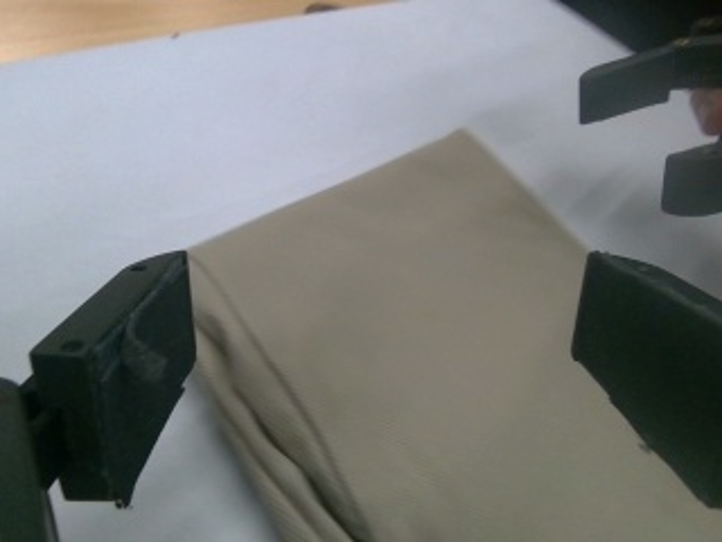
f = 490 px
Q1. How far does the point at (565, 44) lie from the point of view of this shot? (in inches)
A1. Around 16.6 in.

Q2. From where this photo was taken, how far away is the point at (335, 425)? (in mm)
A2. Around 149 mm.

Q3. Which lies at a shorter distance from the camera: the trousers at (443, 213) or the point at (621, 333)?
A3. The point at (621, 333).

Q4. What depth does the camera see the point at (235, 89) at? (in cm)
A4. Around 23.7 cm.

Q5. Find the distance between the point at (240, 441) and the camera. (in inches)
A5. Around 5.4 in.

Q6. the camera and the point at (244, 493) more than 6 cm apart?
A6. Yes.

